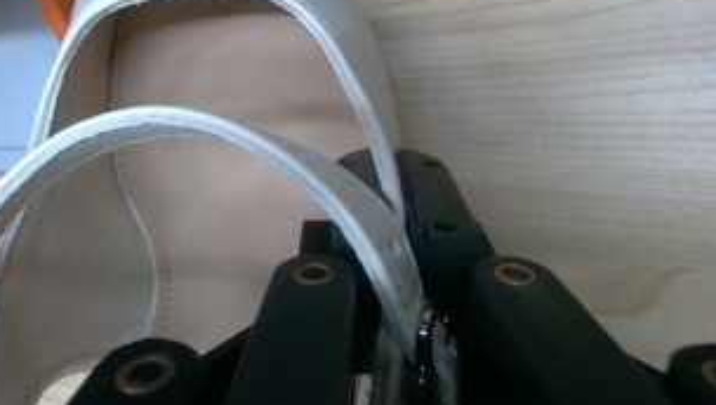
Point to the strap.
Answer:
[189,125]

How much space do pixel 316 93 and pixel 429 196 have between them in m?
0.06

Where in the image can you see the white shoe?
[224,125]

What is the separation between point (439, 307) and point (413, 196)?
0.02 meters

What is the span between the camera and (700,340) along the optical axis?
0.455 ft

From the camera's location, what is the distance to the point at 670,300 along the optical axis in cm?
14.2

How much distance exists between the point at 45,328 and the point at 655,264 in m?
0.15

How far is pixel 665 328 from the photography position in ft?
0.46

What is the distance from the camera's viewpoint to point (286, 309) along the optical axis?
66 millimetres

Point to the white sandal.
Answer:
[224, 182]

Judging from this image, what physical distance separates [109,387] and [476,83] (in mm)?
142

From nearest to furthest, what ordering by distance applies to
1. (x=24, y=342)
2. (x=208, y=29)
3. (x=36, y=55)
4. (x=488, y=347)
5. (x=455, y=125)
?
(x=488, y=347)
(x=24, y=342)
(x=208, y=29)
(x=455, y=125)
(x=36, y=55)

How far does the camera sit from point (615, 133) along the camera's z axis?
153 mm

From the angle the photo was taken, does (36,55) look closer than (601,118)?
No

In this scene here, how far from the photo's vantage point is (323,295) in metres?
0.07

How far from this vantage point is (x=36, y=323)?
0.322 feet

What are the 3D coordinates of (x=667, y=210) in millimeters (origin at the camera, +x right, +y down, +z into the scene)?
(86, 2, 146)

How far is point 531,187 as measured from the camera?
0.514ft

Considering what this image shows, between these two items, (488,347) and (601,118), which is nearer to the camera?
(488,347)

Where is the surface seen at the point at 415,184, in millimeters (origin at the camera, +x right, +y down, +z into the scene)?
(10, -3, 94)
